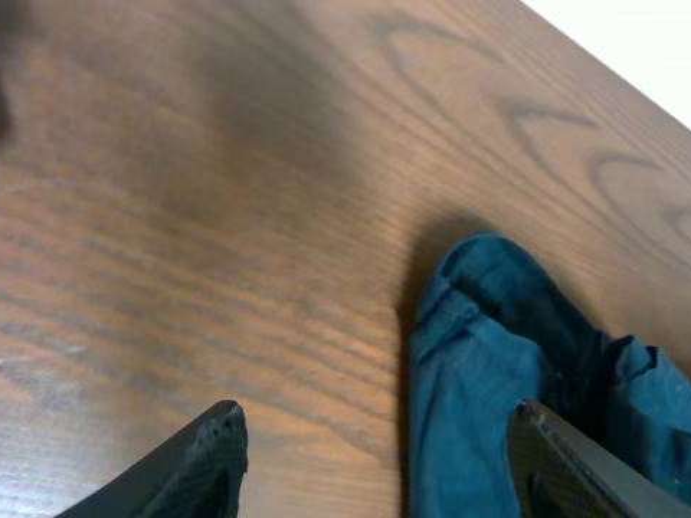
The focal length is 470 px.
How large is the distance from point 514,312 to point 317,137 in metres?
0.163

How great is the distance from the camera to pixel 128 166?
0.730 feet

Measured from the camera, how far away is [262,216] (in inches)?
9.63

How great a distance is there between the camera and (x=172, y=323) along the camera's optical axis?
0.220 meters

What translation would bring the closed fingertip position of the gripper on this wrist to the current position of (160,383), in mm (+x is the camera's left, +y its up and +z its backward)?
(88, -22, -119)

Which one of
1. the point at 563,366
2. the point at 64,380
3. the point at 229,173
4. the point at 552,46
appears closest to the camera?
the point at 64,380

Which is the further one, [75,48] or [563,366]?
[563,366]

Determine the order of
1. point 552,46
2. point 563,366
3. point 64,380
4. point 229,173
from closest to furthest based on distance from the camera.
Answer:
1. point 64,380
2. point 229,173
3. point 563,366
4. point 552,46

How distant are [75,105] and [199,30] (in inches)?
2.86

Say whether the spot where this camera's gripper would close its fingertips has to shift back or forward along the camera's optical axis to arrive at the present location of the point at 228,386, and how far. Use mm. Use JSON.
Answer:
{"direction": "forward", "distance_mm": 130}

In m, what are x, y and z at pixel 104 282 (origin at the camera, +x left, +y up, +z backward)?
(0.105, -0.010, -0.211)

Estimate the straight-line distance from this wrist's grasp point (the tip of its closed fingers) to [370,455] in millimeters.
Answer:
170

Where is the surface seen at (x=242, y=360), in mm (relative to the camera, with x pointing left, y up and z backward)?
(49, -49, -230)

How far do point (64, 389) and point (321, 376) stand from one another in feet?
0.371

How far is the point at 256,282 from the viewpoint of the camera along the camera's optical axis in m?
0.238

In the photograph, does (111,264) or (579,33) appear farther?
(579,33)

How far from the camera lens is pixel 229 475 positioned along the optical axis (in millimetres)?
93

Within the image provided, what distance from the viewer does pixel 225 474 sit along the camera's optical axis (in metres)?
0.090

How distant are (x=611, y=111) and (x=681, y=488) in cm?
29.1

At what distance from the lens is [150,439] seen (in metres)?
0.209

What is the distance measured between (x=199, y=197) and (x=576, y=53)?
32.9 cm

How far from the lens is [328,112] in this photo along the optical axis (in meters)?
0.270

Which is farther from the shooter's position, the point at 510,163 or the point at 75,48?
the point at 510,163

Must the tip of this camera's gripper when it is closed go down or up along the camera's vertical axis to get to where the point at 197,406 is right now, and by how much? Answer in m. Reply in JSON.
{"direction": "down", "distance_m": 0.034}

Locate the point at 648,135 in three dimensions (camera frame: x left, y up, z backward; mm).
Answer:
(-273, 111, -399)

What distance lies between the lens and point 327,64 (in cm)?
27.4

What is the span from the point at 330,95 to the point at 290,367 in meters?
0.154
